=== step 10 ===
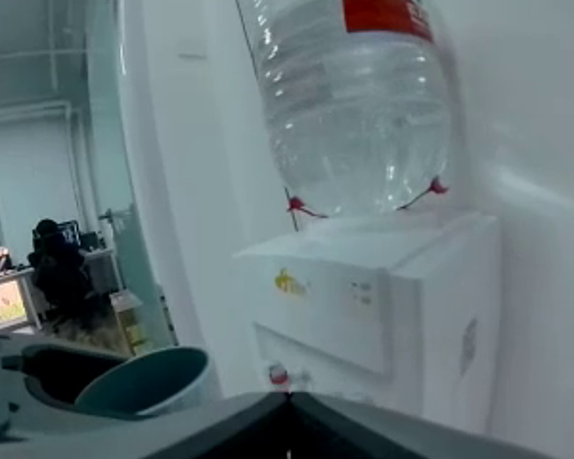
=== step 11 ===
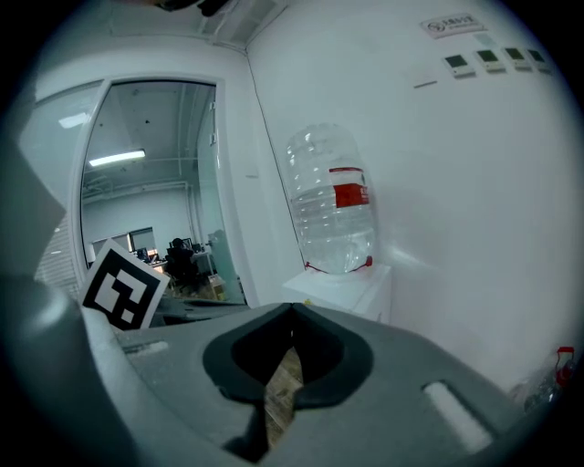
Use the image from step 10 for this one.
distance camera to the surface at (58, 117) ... 321.3 centimetres
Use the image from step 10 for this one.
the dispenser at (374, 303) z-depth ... 23.0 centimetres
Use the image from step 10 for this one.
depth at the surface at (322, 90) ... 28.7 centimetres
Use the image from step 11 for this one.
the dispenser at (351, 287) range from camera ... 35.0 centimetres
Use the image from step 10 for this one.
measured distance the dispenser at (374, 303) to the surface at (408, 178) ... 15.7 centimetres
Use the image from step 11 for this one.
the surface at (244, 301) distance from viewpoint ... 89.0 centimetres
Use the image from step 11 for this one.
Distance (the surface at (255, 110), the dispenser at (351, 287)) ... 129.4 centimetres
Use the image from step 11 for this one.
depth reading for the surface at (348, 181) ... 32.7 centimetres
